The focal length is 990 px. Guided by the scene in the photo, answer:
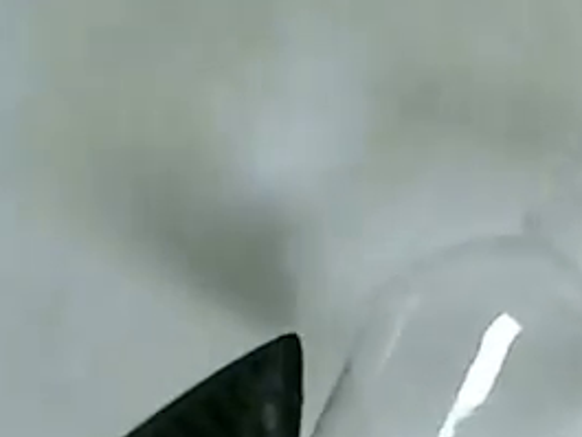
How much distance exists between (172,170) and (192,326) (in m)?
0.023

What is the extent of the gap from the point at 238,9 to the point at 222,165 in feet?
0.065

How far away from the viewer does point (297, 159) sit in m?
0.128

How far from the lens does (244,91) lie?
4.95 inches

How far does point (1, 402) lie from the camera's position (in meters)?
0.147

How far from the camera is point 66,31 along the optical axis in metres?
0.126

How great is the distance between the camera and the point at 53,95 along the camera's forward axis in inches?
5.08

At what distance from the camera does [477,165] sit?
126 mm

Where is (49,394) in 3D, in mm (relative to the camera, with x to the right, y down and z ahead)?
(-35, 25, 145)

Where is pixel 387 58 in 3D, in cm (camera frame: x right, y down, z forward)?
(1.2, -2.0, 12.2)

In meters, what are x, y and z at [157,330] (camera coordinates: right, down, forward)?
(-0.019, 0.016, 0.140)

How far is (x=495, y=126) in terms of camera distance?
0.124 m

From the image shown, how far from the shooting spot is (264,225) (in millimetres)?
132

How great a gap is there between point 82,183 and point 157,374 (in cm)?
2.9

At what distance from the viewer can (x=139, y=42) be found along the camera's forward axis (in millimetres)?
125

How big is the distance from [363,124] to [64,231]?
4.3 centimetres

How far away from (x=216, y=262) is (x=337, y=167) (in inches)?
0.84

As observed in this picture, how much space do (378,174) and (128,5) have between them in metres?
0.037
